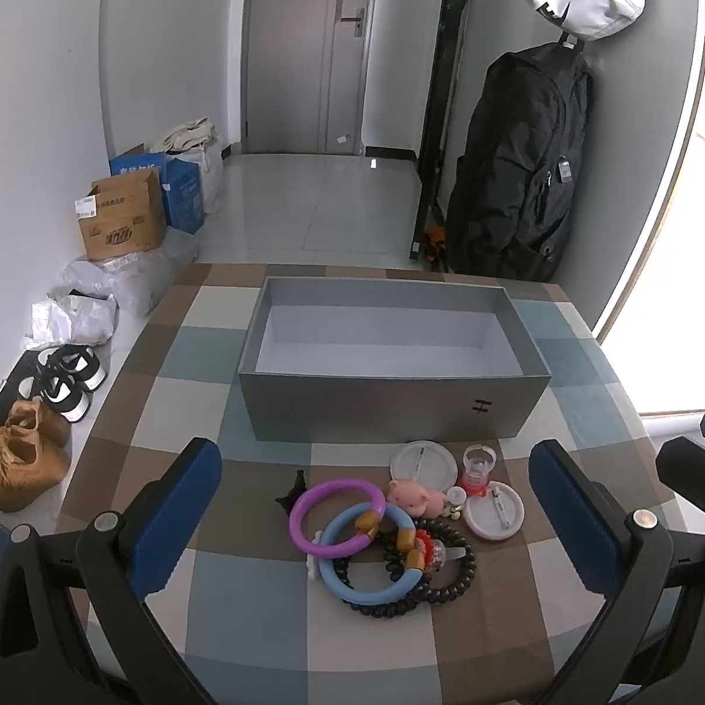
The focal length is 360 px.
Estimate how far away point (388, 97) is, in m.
2.001
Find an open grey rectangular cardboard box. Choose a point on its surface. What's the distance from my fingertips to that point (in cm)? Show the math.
Where the fingertips would meet: pixel (372, 436), depth ≈ 13.1 cm
Open grey rectangular cardboard box: pixel (395, 405), depth ≈ 20.4 cm
Ahead = object depth - fingertip depth = 20.4 - 13.1 = 7.3 cm
Right of the fingertips ≈ 1.3 cm
Down from the fingertips ≈ 0.1 cm
Total distance = √(ahead² + right² + down²) = √(7.3² + 1.3² + 0.1²) = 7.4 cm
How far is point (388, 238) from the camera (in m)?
1.375
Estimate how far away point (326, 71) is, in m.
1.863
